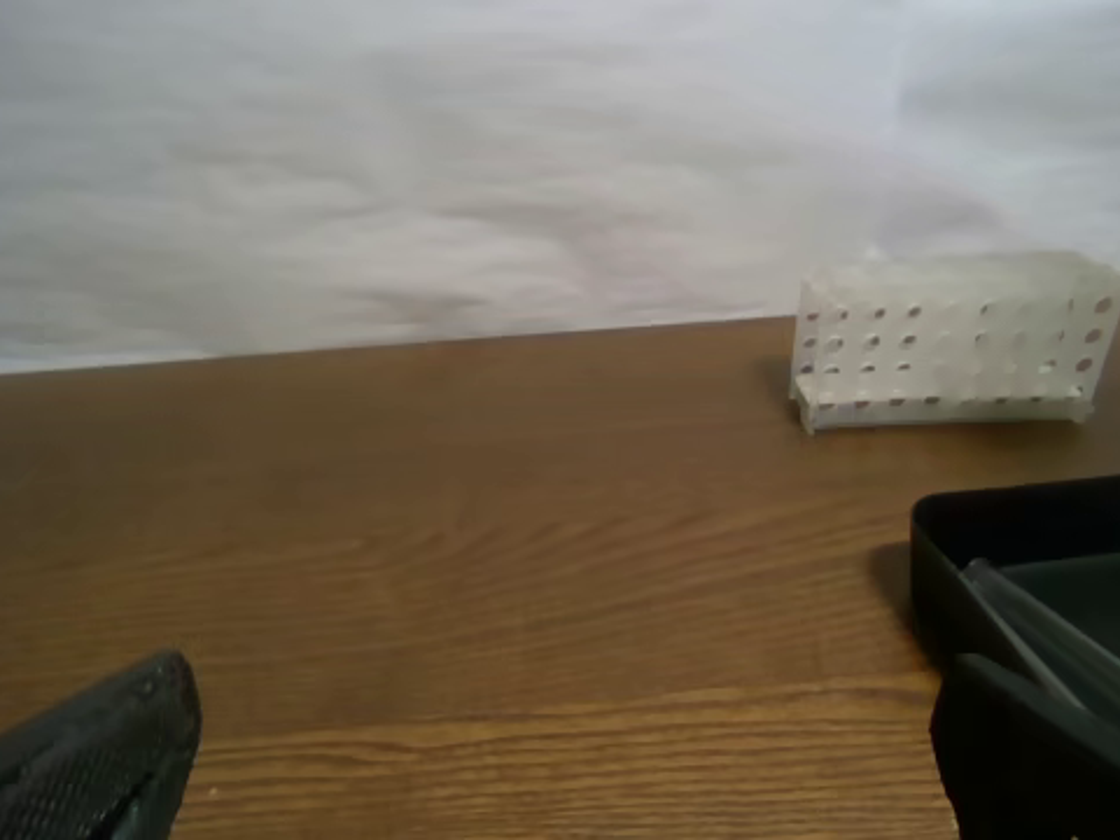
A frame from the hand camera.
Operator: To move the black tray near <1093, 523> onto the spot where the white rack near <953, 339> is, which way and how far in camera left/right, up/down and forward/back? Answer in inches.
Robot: 0.6 inches to the left, then 3.9 inches up, then 4.0 inches forward
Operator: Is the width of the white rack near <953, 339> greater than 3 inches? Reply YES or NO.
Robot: YES
